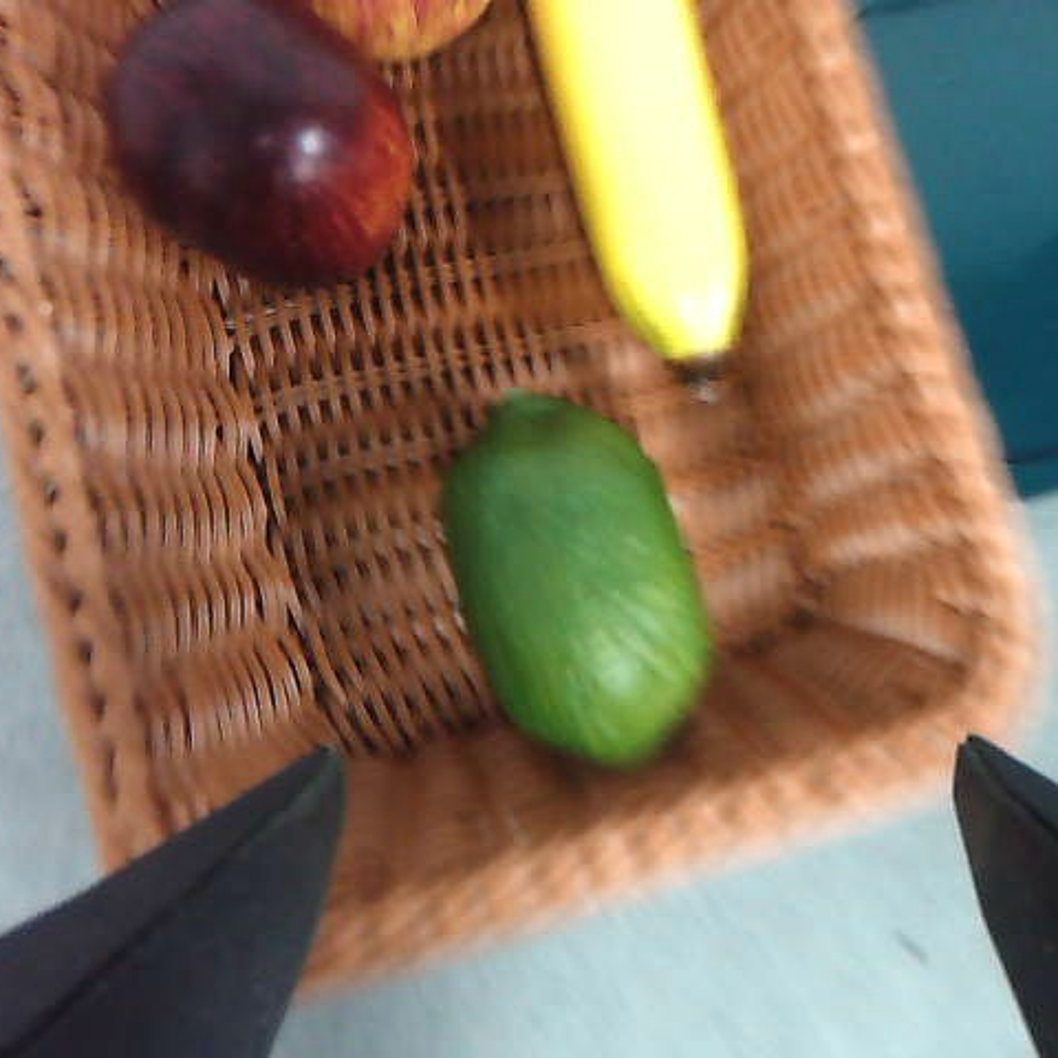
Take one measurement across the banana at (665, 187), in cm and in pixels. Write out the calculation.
Actual size ≈ 3.8 cm
Opposite edges: (580, 209), (734, 171)
Size in pixels = √((734 − 580)² + (209 − 171)²) = 159 px
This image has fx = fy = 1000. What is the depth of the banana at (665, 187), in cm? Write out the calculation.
Depth = focal length × actual size ÷ size in pixels = 1000 × 3.8 ÷ 159 = 23.9 cm
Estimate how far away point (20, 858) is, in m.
0.24
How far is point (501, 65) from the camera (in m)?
0.27
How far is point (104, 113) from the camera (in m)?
0.21
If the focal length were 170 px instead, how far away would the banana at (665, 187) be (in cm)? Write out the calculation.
Depth = focal length × actual size ÷ size in pixels = 170 × 3.8 ÷ 159 = 4.1 cm
